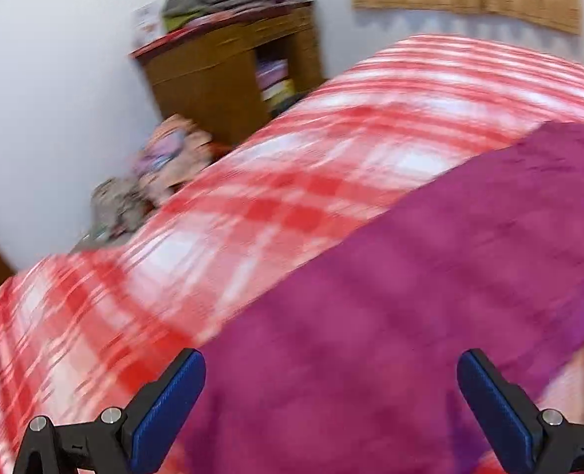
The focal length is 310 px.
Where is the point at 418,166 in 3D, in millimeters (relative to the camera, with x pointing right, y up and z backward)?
(110, 64, -248)

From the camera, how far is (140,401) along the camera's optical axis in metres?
0.07

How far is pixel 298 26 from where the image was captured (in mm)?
1678

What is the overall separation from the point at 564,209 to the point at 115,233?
5.479 ft

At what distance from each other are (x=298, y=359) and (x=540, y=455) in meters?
0.11

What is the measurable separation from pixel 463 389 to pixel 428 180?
181mm

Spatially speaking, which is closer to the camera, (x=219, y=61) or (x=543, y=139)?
(x=543, y=139)

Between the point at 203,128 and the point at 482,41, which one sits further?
the point at 203,128

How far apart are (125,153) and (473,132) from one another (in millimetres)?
1765

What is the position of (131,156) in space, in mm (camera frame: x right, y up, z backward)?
(-957, 482, -1581)

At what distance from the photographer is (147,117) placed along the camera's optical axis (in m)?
1.60

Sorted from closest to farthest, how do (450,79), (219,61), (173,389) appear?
(173,389), (450,79), (219,61)

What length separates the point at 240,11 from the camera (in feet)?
4.38

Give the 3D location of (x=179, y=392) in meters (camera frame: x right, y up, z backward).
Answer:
(-0.040, -0.052, -0.090)

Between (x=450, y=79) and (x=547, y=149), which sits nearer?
(x=547, y=149)

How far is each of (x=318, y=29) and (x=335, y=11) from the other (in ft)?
0.68

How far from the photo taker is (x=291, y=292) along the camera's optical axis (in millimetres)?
171

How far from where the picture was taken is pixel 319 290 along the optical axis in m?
0.17

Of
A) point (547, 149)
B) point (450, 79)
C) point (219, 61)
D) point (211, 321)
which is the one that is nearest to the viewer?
point (211, 321)

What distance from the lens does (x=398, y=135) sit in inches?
11.65

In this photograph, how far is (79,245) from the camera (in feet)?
4.50

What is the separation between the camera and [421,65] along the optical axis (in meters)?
0.53
